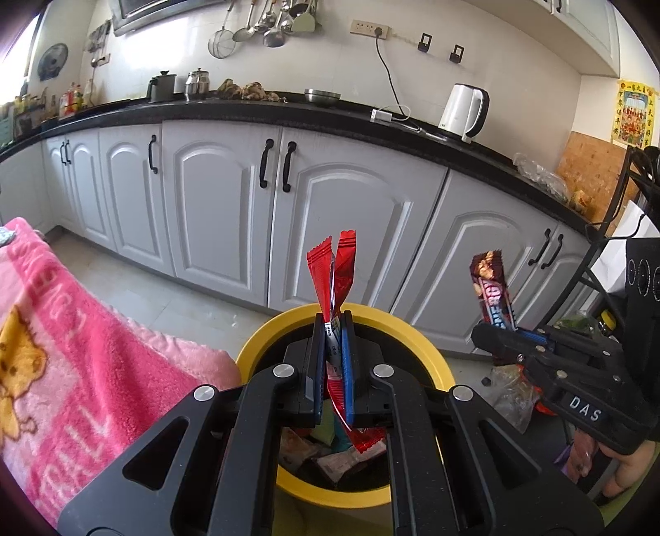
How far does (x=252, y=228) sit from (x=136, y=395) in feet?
1.917

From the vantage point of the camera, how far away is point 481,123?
65.9 cm

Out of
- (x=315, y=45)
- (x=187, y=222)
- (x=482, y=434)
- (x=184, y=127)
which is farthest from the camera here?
(x=315, y=45)

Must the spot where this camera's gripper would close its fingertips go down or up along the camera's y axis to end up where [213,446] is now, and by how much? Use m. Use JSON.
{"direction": "down", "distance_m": 0.017}

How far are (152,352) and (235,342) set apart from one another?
2.292 feet

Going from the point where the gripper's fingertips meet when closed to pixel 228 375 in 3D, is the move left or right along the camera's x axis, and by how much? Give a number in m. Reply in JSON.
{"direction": "left", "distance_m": 0.090}

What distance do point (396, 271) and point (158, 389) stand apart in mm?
625

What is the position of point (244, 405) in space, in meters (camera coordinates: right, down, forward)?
(-0.025, 0.042, 0.062)

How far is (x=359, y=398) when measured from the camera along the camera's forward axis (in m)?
0.068

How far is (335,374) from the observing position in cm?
10.4

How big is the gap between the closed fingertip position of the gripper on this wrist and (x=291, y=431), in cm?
29.6

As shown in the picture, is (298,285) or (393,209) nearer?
(393,209)

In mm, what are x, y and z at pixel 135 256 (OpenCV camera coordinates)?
(-841, -24, 864)

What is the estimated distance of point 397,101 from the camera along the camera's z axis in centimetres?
87.9

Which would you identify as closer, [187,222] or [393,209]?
[393,209]

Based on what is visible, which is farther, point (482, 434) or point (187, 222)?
point (187, 222)

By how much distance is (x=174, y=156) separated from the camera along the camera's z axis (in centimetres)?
59.1

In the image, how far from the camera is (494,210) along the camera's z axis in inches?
20.82

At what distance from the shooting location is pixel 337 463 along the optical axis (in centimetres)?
28.7

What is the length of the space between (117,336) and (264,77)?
3.790 ft

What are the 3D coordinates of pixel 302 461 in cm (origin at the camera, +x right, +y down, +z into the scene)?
(-4.2, 30.3, 29.6)

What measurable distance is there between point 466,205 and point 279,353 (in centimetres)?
52.2

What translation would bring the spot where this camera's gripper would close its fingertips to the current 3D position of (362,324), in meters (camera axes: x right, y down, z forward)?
(0.048, 0.056, 0.230)

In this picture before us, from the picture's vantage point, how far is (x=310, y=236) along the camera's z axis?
66.7cm

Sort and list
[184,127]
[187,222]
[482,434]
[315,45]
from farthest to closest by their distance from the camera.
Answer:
[315,45] → [187,222] → [184,127] → [482,434]

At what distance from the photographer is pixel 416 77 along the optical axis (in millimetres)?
801

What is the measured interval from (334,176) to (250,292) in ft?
1.602
